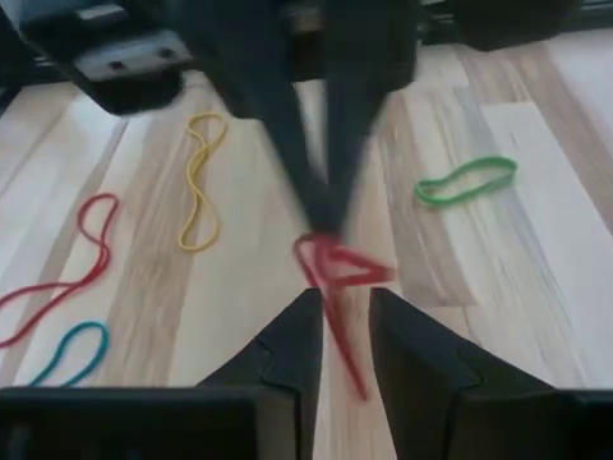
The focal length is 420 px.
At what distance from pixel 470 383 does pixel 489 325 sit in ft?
0.601

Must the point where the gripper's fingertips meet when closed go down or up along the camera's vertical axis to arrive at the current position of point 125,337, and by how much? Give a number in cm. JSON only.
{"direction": "down", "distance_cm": 4.4}

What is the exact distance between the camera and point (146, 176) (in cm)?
33.2

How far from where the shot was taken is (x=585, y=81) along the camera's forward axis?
352 millimetres

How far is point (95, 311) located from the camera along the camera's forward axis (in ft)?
0.839

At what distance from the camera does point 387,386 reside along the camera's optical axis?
0.089 metres

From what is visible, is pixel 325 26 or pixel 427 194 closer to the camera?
pixel 325 26

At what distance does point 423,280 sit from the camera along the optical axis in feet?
0.805

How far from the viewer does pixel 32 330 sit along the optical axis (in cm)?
25.2

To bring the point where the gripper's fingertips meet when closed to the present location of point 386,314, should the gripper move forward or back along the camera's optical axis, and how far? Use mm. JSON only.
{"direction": "back", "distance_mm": 20}

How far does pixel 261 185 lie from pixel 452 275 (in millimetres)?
150

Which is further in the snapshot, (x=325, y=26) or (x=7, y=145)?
(x=7, y=145)

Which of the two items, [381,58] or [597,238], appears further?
[597,238]

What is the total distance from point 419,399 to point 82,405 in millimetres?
55

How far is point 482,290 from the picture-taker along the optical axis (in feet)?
0.777

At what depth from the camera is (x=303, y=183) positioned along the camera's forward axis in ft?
0.378

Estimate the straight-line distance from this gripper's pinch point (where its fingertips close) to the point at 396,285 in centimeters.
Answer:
14.4

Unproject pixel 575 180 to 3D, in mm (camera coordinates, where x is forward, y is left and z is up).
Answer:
(282, -185, 34)

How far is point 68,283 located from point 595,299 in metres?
0.319

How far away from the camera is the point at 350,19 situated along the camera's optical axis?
120 millimetres

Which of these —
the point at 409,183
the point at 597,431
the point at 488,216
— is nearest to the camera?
the point at 597,431

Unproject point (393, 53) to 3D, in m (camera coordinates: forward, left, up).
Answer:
(0.132, -0.028, 0.056)

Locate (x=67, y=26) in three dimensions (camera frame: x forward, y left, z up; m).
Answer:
(0.137, 0.079, 0.067)

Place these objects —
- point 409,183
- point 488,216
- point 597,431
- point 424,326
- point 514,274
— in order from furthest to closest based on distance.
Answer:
point 409,183 → point 488,216 → point 514,274 → point 424,326 → point 597,431

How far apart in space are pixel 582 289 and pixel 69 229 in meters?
0.340

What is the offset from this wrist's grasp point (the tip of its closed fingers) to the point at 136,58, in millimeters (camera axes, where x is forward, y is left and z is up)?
(42, 73, 82)

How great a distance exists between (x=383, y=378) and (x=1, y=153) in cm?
41.9
